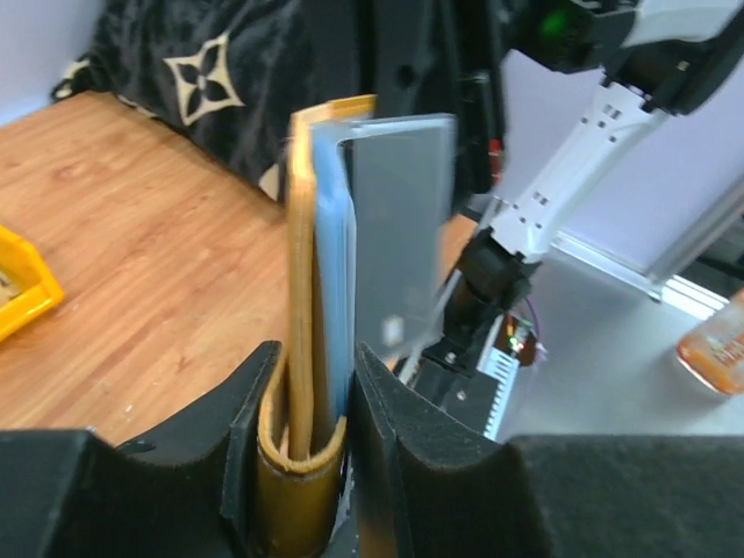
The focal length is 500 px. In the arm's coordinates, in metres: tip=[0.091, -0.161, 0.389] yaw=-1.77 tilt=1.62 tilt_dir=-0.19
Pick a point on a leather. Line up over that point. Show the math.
Leather: at (301, 442)
Going straight down, the gripper lands: below the image
Gap right in the image ~ -0.004 m
Gap up in the image ~ -0.036 m, after correcting for the viewing angle (in raw pixels, the point is above the landing spot)
Image right, in the arm's axes = (cos(yaw), sin(yaw)) = (cos(-1.77), sin(-1.77)) = (-0.198, -0.980)
Image up, in the arm's axes = (-sin(yaw), cos(yaw)) = (0.980, -0.198)
Move = gap right * image right + gap up * image up = -0.004 * (-0.198, -0.980) + (-0.036) * (0.980, -0.198) = (-0.034, 0.011) m
Target = tip + move = (0.091, -0.161) + (-0.034, 0.011) = (0.057, -0.150) m
Distance to move = sqrt((-0.034)**2 + 0.011**2) = 0.036 m
Lined up before the move (within 0.02 m)? 0.036 >= 0.02, so no
